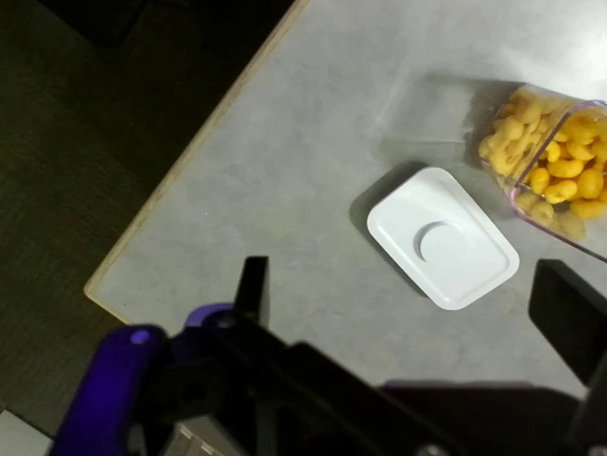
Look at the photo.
Exceeds 2 inches in width: the lid? Answer yes or no.
Yes
